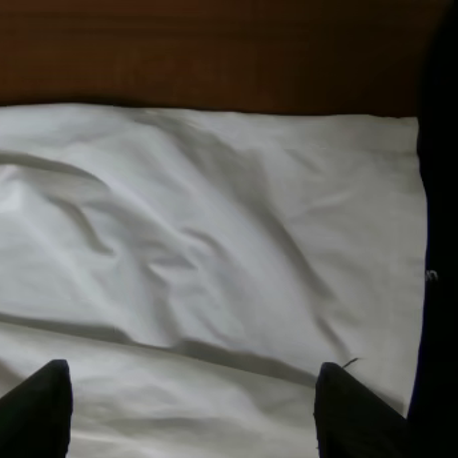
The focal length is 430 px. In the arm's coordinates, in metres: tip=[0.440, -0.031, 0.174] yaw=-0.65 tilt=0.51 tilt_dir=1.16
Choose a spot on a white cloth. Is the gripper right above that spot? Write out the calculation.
White cloth: at (173, 246)
Spot straight below the gripper: (233, 312)
Offset right in the picture ~ -0.039 m
Offset up in the picture ~ 0.042 m
Picture right, in the arm's axes = (cos(yaw), sin(yaw)) = (cos(-0.65), sin(-0.65)) = (0.796, -0.605)
Picture up, in the arm's axes = (-sin(yaw), cos(yaw)) = (0.605, 0.796)
Move = offset right * picture right + offset up * picture up = -0.039 * (0.796, -0.605) + 0.042 * (0.605, 0.796) = (-0.006, 0.057) m
Target = tip + move = (0.440, -0.031) + (-0.006, 0.057) = (0.434, 0.026) m
Distance to move = sqrt((-0.006)**2 + 0.057**2) = 0.057 m
Lined up (within 0.02 m)? 0.057 >= 0.02, so no
